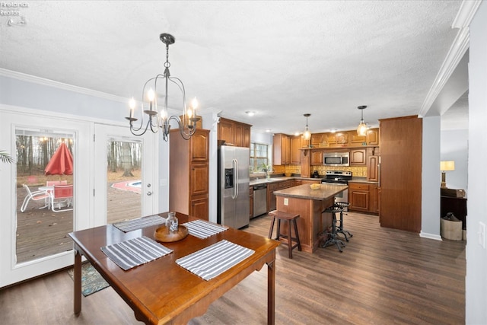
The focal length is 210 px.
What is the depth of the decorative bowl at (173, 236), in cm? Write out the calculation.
Opposite edges: (153, 234), (188, 233)
Real span: about 28.0 cm
Span in pixels = sqrt((188 - 153)^2 + (234 - 233)^2) = 35 px
Distance from the camera = focal length * real span / span in pixels = 210 * 28.0 / 35 = 168.0 cm
